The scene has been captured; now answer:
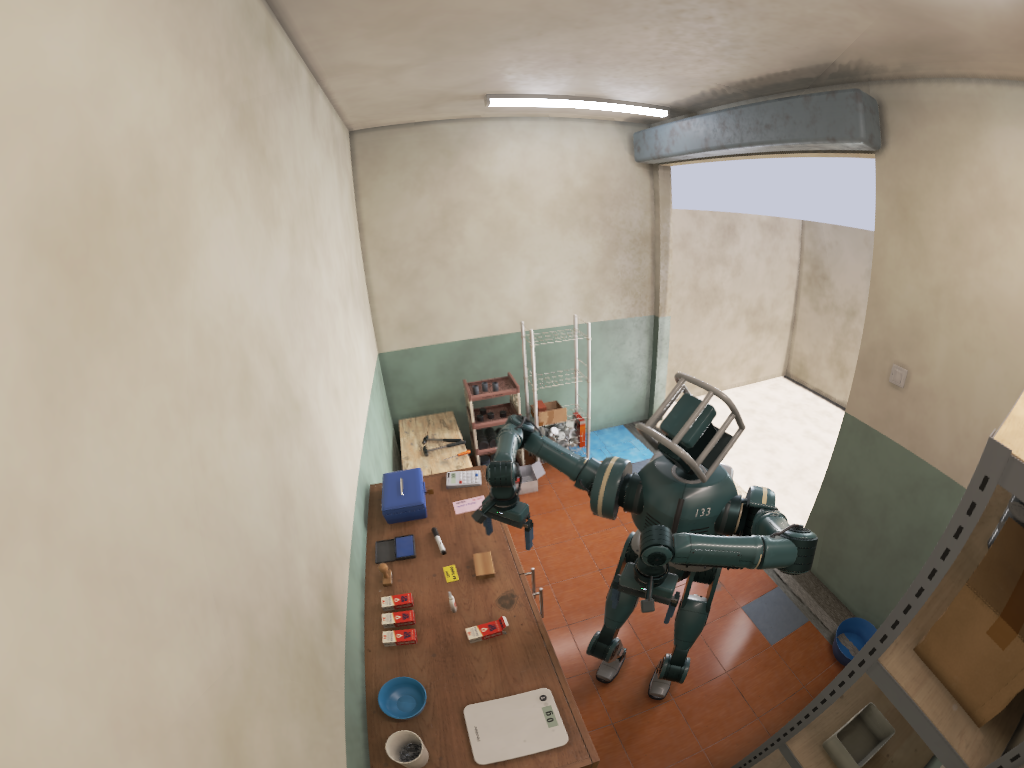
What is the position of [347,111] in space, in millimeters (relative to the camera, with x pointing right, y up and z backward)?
(-909, 1505, -1813)

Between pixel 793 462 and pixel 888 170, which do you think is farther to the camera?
pixel 793 462

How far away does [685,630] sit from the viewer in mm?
1146

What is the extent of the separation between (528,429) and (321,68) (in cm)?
157.8

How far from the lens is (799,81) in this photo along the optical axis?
48.78 inches

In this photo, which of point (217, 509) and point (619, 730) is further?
point (619, 730)

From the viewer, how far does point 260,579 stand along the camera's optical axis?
0.531 meters

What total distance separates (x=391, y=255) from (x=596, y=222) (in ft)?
4.994

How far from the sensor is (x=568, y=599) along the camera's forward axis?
2.008 m

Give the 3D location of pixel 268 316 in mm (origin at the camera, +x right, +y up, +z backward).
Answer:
(-539, 149, -798)

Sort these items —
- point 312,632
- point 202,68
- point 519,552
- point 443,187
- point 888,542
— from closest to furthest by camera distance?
point 202,68 → point 312,632 → point 888,542 → point 519,552 → point 443,187

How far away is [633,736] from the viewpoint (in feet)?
4.066

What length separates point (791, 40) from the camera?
0.873 m

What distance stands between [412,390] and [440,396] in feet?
0.728

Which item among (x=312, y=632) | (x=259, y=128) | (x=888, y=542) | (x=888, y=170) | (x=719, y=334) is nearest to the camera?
(x=312, y=632)

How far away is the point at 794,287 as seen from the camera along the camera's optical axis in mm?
3887

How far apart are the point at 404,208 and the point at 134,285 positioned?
248.7cm

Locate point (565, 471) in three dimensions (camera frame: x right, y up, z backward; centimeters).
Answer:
(15.3, -25.0, -115.8)

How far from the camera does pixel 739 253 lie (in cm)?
354.2

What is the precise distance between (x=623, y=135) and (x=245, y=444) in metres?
3.170

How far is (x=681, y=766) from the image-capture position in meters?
1.059

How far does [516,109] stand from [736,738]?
361.1 cm

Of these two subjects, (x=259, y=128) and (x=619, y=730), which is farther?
(x=619, y=730)
